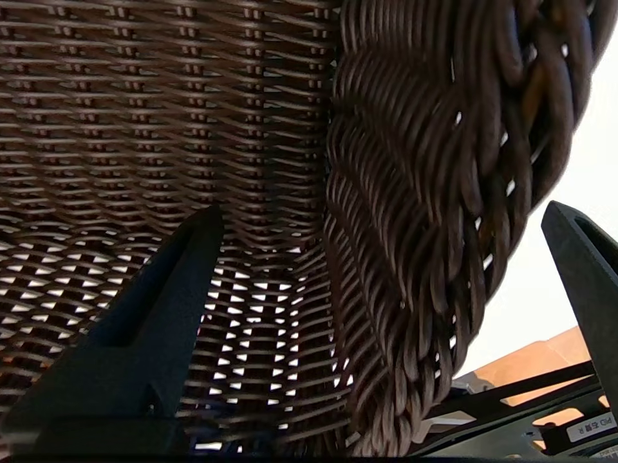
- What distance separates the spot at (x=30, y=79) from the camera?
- 19.5 cm
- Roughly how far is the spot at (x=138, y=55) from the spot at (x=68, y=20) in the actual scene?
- 2.9 cm
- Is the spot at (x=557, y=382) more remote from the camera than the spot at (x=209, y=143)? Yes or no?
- yes
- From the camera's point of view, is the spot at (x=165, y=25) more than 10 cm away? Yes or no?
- yes
